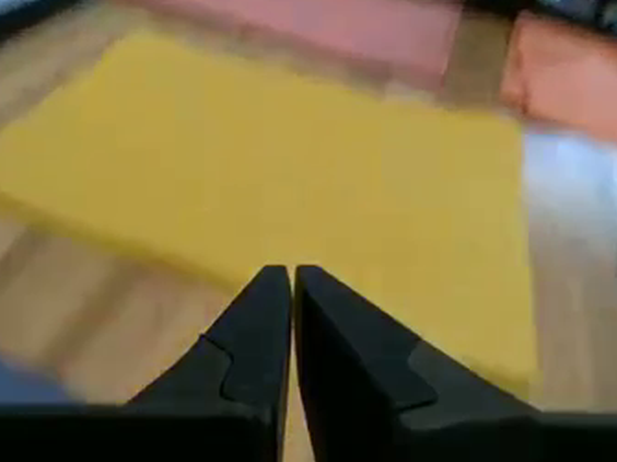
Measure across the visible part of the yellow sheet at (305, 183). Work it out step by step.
Physical size ≈ 32.2 cm
Edges: (52, 95), (527, 261)
Apparent size = √((527 − 52)² + (261 − 95)²) = 503 px
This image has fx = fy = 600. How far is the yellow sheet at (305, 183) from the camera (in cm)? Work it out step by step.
Distance = focal length × physical size ÷ apparent size = 600 × 32.2 ÷ 503 = 38.4 cm
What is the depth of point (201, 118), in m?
0.41
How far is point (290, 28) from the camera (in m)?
0.56
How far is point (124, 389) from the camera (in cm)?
24.4
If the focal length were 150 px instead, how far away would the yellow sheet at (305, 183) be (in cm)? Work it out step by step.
Distance = focal length × physical size ÷ apparent size = 150 × 32.2 ÷ 503 = 9.6 cm
